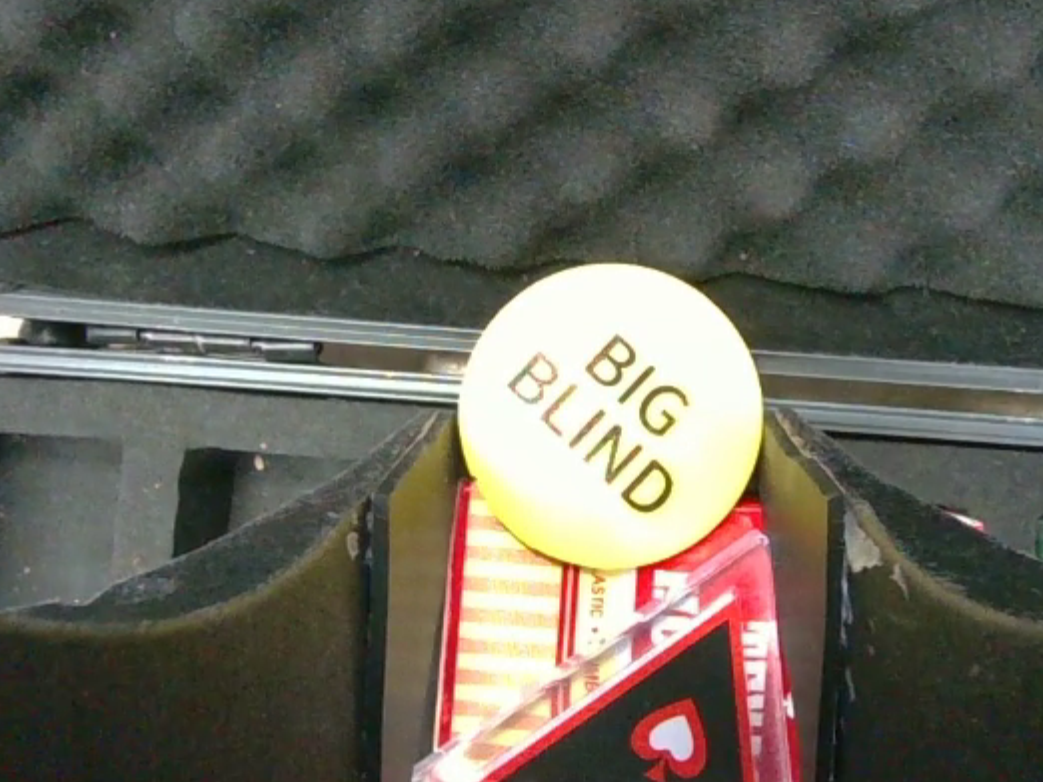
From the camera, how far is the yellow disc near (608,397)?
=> It's roughly 142 millimeters from the lens.
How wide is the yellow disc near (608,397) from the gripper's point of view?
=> roughly 49 millimeters
